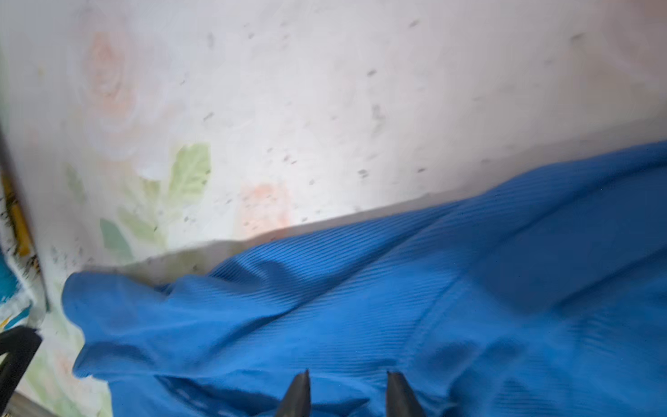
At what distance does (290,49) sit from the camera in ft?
0.48

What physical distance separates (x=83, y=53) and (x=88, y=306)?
0.19m

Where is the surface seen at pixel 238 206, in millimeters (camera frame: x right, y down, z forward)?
(-57, -1, 185)

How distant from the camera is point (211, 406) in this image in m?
0.23

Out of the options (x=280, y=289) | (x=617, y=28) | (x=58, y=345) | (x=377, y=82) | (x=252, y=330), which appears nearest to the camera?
(x=617, y=28)

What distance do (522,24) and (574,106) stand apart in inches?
1.25

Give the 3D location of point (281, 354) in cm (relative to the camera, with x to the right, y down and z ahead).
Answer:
(-2.9, 7.9, 17.5)

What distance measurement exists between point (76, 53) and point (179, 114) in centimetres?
10.5

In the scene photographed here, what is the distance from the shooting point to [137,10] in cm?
18.7

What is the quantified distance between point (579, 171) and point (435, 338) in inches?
3.26

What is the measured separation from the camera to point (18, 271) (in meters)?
0.33

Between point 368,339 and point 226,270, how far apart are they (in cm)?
9.4

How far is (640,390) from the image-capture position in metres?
0.10

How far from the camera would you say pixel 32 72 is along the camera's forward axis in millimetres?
260

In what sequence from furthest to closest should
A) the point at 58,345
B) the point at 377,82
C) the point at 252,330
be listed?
the point at 58,345 → the point at 252,330 → the point at 377,82

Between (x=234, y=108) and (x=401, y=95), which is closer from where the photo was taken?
(x=401, y=95)

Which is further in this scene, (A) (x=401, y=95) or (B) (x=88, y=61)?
(B) (x=88, y=61)

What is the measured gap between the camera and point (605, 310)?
101mm

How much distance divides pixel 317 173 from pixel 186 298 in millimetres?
116

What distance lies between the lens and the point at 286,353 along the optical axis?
0.569 feet

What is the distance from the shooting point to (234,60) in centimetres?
16.2

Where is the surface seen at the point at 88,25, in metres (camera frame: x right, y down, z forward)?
(-0.161, -0.113, 0.212)

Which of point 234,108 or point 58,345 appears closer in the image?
point 234,108
